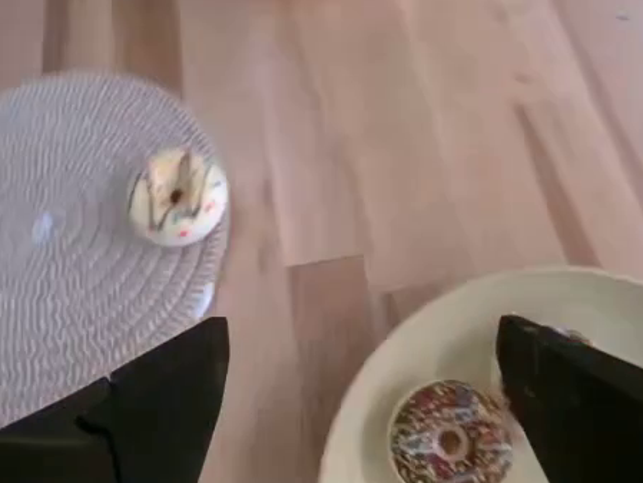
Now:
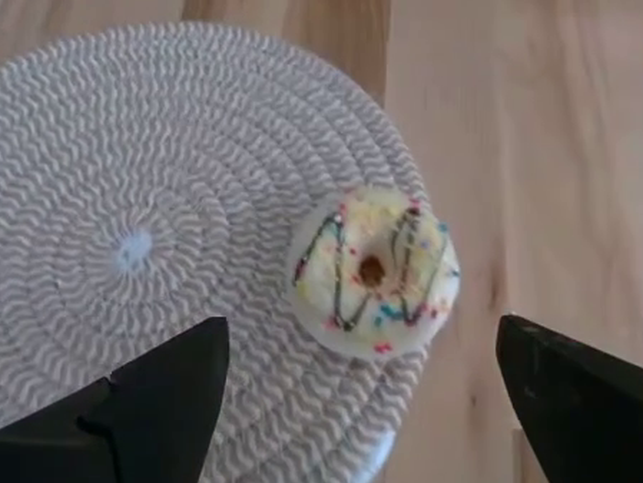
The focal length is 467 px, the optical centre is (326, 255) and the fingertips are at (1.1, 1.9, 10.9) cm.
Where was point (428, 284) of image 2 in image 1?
[200, 193]
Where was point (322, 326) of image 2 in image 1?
[147, 232]
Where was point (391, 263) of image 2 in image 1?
[179, 188]
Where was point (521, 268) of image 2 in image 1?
[279, 175]
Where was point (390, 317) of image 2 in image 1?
[182, 216]
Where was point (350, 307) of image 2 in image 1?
[159, 217]
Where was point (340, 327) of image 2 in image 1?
[155, 230]
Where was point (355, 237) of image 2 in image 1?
[159, 179]
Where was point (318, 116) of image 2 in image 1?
[139, 116]
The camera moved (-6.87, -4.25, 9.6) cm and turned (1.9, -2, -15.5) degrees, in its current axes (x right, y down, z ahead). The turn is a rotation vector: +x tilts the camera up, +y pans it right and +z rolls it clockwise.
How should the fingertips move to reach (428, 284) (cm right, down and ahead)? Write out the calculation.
In image 1: (200, 193)
Lens distortion: small
Without the rotation = (200, 193) rotated by (-1.9, 2, 15.5) degrees = (236, 180)
Shift in x = 236 - 428 = -192 px
Pixels from centre = 236 - 326 = -90 px
Depth = (focal length · move right - pixels from centre · move ahead) / shift = (467 · (-6.87) - (-90) · 9.6) / (-192) = (-3208.29 - (-864)) / (-192) = -2344.29 / (-192) = 12.2 cm
Right of the camera = (x - centre x) · depth / focal length = (428 - 326) · 12.2 / 467 = 2.7 cm
Down from the camera = (y - centre y) · depth / focal length = (284 - 255) · 12.2 / 467 = 0.8 cm
Offset = (right, down, depth) - fingertips = (2.7, 0.8, 12.2) - (1.1, 1.9, 10.9) = (1.6, -1.1, 1.3) cm
Between the fingers? no
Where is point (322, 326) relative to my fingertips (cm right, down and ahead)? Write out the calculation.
In image 1: (147, 232)
Lens distortion: small
Without the rotation = (147, 232) rotated by (-1.9, 2, 15.5) degrees = (176, 203)
Shift in x = 176 - 322 = -146 px
Pixels from centre = 176 - 326 = -150 px
Depth = (focal length · move right - pixels from centre · move ahead) / shift = (467 · (-6.87) - (-150) · 9.6) / (-146) = (-3208.29 - (-1440)) / (-146) = -1768.29 / (-146) = 12.1 cm
Right of the camera = (x - centre x) · depth / focal length = (322 - 326) · 12.1 / 467 = -0.1 cm
Down from the camera = (y - centre y) · depth / focal length = (326 - 255) · 12.1 / 467 = 1.8 cm
Offset = (right, down, depth) - fingertips = (-0.1, 1.8, 12.1) - (1.1, 1.9, 10.9) = (-1.2, -0.1, 1.2) cm
Between the fingers? maybe
